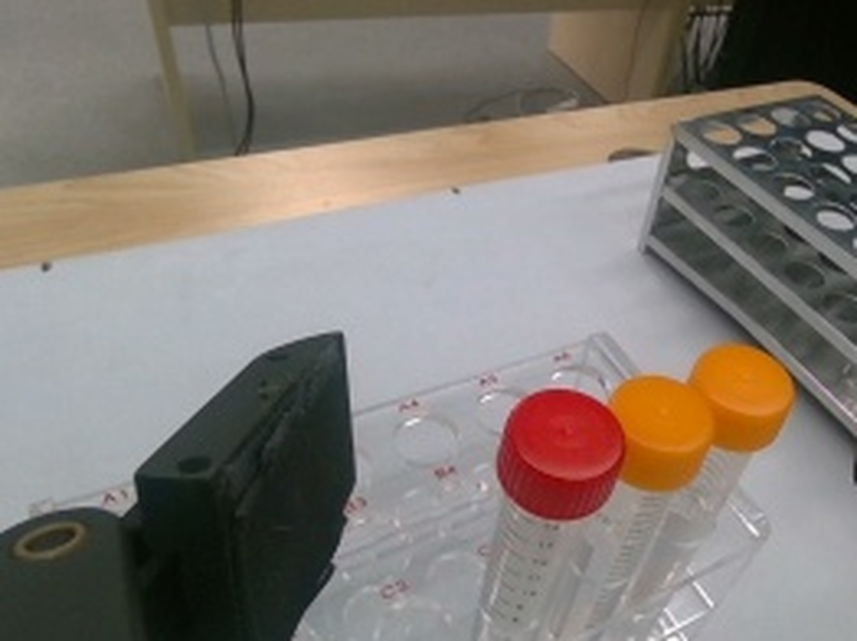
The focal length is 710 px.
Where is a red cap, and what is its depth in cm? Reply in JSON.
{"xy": [560, 459], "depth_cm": 11.5}
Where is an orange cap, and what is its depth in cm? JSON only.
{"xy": [744, 381], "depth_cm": 14.1}
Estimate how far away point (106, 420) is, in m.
0.260
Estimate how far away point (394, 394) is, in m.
0.288
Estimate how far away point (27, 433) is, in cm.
25.2
